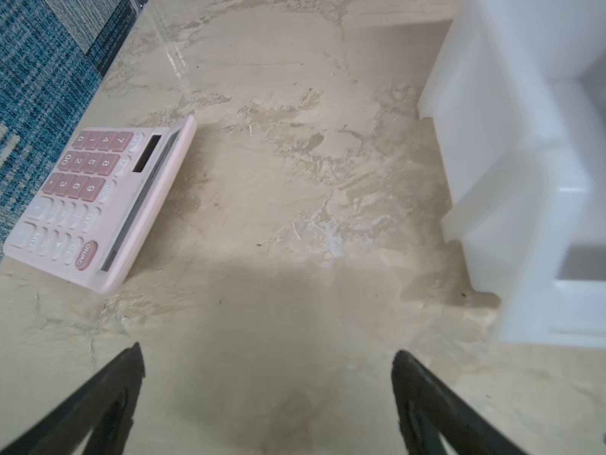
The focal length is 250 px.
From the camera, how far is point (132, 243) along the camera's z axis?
0.127 meters

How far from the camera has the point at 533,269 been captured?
0.107 metres

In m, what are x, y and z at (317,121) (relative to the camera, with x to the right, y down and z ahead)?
(0.010, -0.082, 0.210)

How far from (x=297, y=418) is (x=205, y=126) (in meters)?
0.212

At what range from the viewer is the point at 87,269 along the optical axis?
0.462 ft

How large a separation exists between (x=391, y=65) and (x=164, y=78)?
221 millimetres

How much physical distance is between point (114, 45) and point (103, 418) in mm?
470

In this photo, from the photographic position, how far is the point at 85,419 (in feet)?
0.189

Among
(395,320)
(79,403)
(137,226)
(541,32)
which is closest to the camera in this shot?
(79,403)

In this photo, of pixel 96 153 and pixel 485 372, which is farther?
pixel 96 153

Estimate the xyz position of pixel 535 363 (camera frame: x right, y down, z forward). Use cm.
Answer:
(11.1, 6.1, 14.4)

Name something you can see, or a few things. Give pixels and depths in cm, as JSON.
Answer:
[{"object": "calculator", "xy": [94, 209], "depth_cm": 15.7}]

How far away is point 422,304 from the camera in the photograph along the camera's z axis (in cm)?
15.3

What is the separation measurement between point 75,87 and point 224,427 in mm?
400

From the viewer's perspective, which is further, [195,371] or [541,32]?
[541,32]

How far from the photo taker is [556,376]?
0.142 m

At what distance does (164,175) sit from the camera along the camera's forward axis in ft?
0.460

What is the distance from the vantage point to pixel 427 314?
0.151 meters
